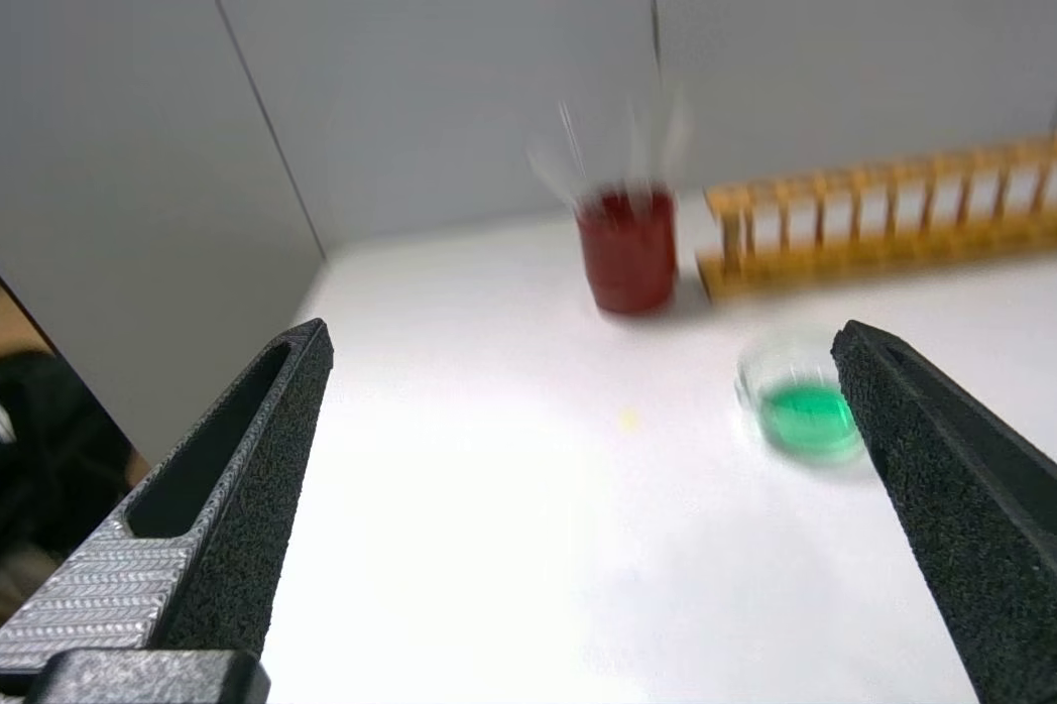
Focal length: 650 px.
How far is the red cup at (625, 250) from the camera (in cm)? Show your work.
Actual size ~ 10.8 cm
Edges: (624, 188), (628, 314)
Apparent size = sqrt((628 - 624)**2 + (314 - 188)**2) = 126 px
Depth = focal length * actual size / apparent size = 650 * 10.8 / 126 = 55.7 cm
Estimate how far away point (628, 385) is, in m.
0.487
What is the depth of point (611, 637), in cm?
33.6
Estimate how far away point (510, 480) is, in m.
0.436
